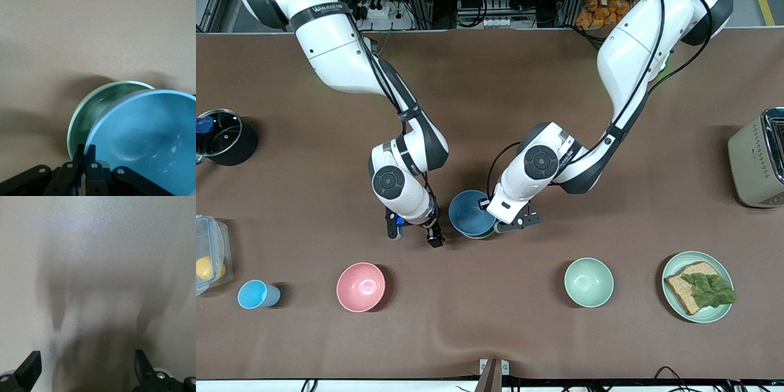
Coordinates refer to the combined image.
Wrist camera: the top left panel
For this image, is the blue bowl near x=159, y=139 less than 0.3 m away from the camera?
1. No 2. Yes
2

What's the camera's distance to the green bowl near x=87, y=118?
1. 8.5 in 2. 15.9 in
1

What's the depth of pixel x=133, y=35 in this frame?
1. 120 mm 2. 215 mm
2

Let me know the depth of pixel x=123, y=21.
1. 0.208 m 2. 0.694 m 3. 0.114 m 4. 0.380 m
1

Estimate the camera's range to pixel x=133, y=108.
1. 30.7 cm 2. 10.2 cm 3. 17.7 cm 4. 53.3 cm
3

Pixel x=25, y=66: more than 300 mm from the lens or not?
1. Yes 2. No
2

